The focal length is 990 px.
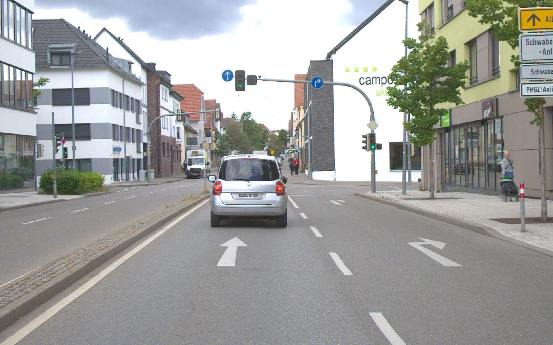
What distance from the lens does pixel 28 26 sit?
5651cm

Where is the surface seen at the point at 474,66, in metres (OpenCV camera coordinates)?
(8.40, -4.28, 41.52)

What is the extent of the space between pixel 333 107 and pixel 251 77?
99.4 feet

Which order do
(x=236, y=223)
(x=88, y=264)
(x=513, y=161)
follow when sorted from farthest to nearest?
(x=513, y=161) > (x=236, y=223) > (x=88, y=264)

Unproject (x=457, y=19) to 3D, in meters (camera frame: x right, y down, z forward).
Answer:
(8.57, -6.94, 46.20)

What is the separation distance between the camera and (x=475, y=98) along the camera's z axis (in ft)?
134

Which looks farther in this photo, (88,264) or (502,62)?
(502,62)

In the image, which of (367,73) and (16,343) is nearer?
(16,343)

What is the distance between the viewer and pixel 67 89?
77.5 meters

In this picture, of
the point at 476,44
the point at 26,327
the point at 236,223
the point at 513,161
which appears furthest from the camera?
the point at 476,44

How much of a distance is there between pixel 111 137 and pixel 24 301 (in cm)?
6875

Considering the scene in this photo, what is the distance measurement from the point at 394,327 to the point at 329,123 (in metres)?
69.6

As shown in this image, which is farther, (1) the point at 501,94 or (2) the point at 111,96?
(2) the point at 111,96

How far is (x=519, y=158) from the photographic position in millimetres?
30664

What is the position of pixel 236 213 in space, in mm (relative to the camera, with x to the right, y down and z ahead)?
(-782, 902, 20288)

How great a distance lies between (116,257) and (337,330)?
6.12 m

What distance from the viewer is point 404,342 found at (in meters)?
8.29

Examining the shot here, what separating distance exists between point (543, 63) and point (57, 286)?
38.4 ft

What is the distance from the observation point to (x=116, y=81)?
3050 inches

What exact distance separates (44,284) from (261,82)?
1506 inches

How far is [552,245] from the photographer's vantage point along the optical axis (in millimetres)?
17463

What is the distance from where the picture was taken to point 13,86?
53.5m

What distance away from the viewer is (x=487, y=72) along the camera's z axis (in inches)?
1560
